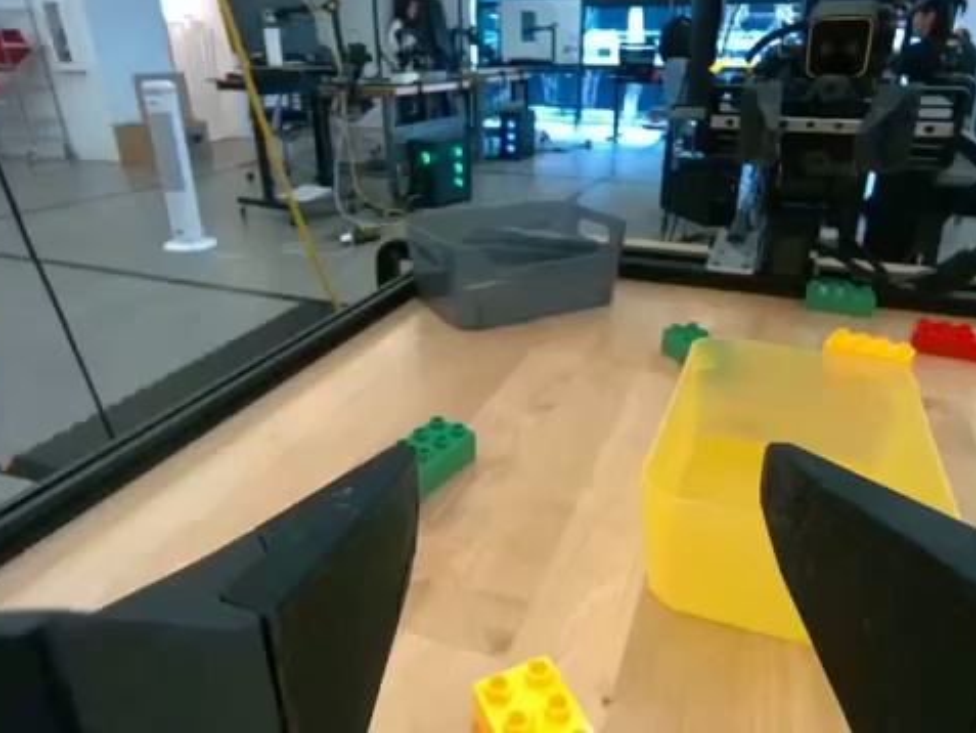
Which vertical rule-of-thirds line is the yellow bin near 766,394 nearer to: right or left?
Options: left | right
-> right
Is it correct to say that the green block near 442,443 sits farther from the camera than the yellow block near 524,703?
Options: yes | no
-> yes
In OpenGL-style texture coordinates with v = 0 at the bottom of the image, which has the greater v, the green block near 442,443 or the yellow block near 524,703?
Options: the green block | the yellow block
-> the green block
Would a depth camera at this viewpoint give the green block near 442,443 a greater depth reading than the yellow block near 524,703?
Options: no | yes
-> yes
